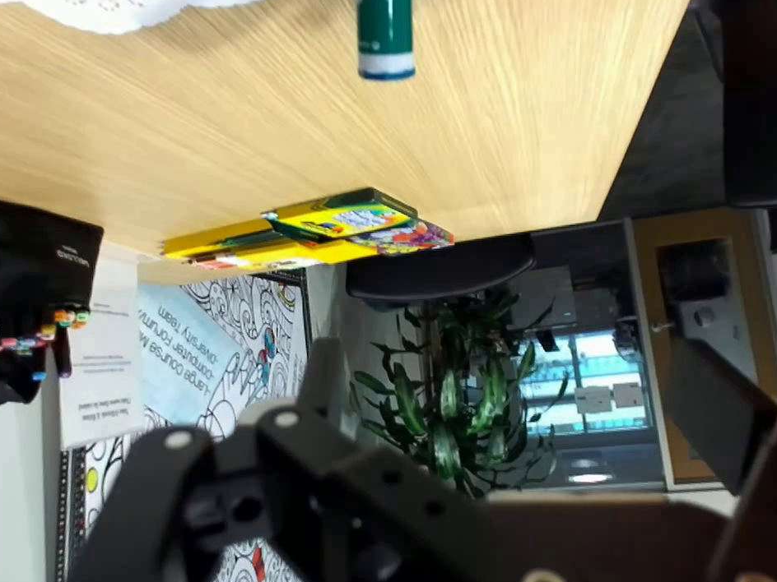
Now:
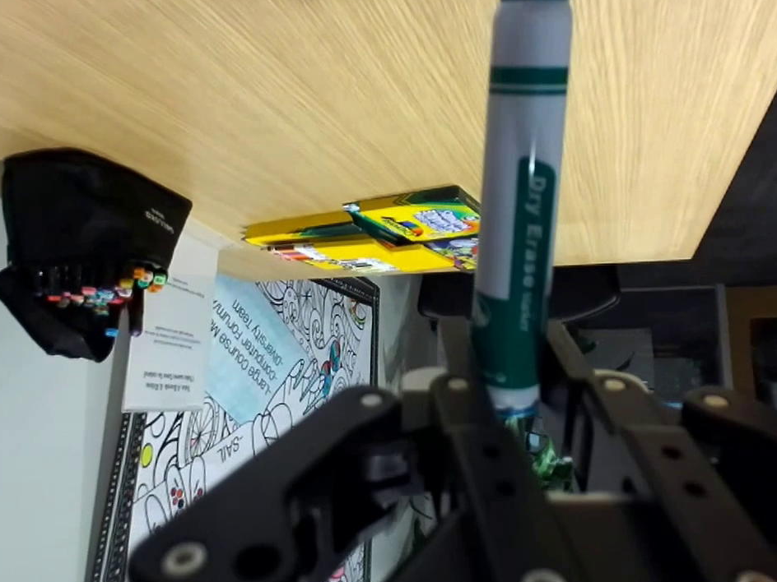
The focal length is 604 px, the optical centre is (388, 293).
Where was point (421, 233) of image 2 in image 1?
[341, 230]
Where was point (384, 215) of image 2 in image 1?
[304, 220]
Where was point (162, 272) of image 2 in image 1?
[84, 309]
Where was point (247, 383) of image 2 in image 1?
[184, 387]
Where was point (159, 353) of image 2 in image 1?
[90, 382]
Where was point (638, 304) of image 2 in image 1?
[554, 245]
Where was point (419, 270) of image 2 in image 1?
[343, 259]
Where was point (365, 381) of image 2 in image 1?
[302, 361]
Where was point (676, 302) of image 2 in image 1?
[589, 239]
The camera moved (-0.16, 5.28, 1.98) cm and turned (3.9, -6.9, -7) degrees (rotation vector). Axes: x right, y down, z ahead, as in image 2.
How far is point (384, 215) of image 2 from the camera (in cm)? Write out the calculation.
In image 1: (304, 220)
Lens distortion: small
Corrected for the turn = (304, 220) rotated by (-3.9, 6.9, 7) degrees = (384, 257)
Shift in y = 257 − 215 = 42 px
Pixels from centre = 257 − 293 = -36 px
Depth = (focal length × move down − pixels from centre × move ahead) / shift = (604 × 5.28 − (-36) × 1.98) / 42 = (3189.12 − (-71.28)) / 42 = 3260.4 / 42 = 77.6 cm
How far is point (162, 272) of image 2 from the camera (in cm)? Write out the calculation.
In image 1: (84, 309)
Lens distortion: small
Corrected for the turn = (84, 309) rotated by (-3.9, 6.9, 7) degrees = (168, 317)
Shift in y = 317 − 272 = 45 px
Pixels from centre = 317 − 293 = 24 px
Depth = (focal length × move down − pixels from centre × move ahead) / shift = (604 × 5.28 − 24 × 1.98) / 45 = (3189.12 − 47.52) / 45 = 3141.6 / 45 = 69.8 cm
